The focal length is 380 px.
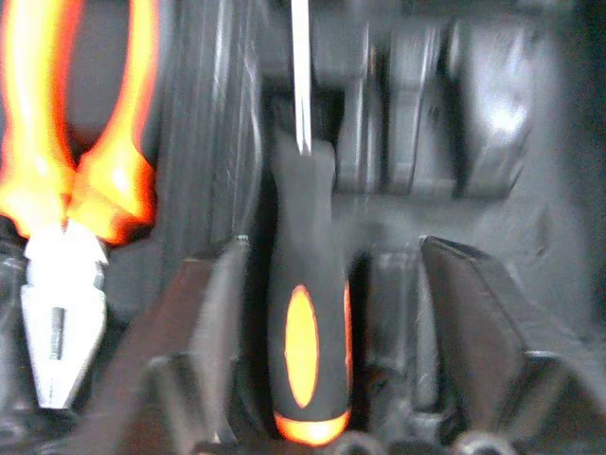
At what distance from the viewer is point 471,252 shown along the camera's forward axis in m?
0.11

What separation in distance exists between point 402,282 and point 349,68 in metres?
0.08

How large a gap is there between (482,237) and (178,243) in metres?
0.10

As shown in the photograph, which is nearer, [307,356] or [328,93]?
[307,356]

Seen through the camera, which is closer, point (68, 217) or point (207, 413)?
point (207, 413)

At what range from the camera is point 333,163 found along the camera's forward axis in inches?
4.83

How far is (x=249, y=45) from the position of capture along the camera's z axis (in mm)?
127

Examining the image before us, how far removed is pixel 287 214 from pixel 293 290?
23 millimetres

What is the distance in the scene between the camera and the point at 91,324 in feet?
0.36

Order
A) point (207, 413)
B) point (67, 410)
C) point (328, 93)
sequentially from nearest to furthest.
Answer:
point (207, 413)
point (67, 410)
point (328, 93)

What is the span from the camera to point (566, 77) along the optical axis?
148 millimetres

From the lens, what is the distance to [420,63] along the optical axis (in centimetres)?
13.2

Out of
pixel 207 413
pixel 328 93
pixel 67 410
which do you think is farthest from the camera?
pixel 328 93

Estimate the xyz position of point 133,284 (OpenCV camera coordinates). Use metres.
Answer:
(-0.059, 0.020, 0.131)

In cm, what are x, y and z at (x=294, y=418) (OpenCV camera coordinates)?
(-0.2, 5.2, 10.2)

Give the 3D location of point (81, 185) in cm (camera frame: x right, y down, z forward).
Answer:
(-6.7, -1.4, 11.3)

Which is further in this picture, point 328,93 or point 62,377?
point 328,93

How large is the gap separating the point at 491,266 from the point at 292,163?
0.208ft

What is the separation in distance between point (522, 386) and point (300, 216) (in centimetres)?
6.8

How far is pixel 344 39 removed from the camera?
13.3 cm

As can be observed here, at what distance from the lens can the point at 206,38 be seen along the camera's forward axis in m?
0.12

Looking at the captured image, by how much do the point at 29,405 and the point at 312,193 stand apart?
105mm

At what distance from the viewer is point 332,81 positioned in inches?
5.17
